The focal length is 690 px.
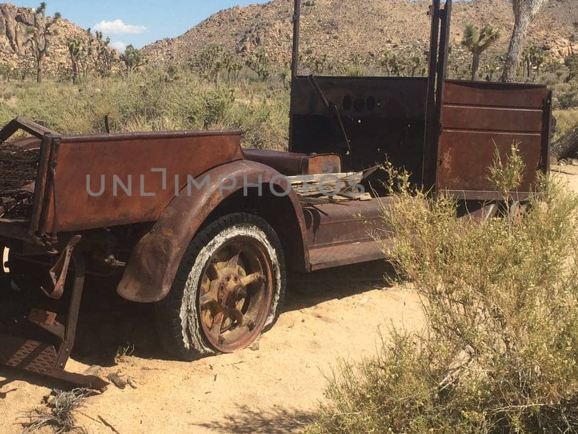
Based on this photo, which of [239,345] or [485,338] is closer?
[485,338]

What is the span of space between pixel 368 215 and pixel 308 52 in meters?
52.8

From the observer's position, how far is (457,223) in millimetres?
3173

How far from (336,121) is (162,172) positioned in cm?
326

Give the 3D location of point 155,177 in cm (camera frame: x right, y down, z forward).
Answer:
(-72, -21, 367)

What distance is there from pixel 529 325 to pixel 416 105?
12.4 feet

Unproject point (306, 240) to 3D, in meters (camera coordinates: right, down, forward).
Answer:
(0.11, 0.15, 4.59)

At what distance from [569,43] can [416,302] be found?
78239mm

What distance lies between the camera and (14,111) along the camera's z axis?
16.5m

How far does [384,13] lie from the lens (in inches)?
3042

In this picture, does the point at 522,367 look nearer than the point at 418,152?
Yes

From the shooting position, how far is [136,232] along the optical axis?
3.91 meters

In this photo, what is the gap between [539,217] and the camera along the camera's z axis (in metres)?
3.12

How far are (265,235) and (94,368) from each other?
4.28ft

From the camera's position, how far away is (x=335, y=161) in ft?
18.9

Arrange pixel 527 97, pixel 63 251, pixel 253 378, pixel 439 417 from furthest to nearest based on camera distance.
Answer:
pixel 527 97
pixel 253 378
pixel 63 251
pixel 439 417

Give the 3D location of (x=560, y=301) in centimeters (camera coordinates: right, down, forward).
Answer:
(100, 31, 271)

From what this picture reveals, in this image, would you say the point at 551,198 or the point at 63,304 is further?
the point at 63,304

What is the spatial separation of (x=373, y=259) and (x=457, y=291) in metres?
2.24

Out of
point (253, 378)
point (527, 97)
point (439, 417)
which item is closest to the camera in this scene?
point (439, 417)

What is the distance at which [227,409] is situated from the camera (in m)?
3.74

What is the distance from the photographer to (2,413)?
11.7 ft

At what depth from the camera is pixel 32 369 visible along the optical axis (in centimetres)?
362
